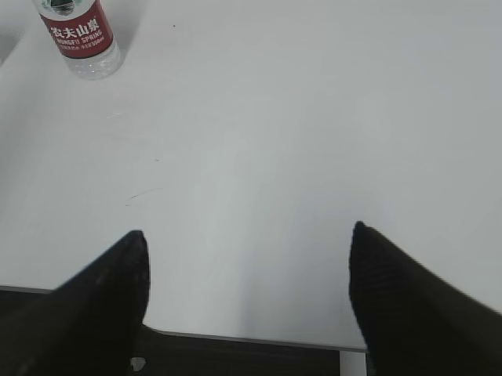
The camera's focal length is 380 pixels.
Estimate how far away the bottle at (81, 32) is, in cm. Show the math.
Real size ≈ 6.0 cm
Edges: (57, 45), (106, 20)
Apparent size = √((106 - 57)² + (45 - 20)²) = 55 px
Depth = focal length × real size / apparent size = 380 × 6.0 / 55 = 41.5 cm
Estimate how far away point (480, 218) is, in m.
0.356
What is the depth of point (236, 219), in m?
0.361
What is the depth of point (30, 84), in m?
0.463
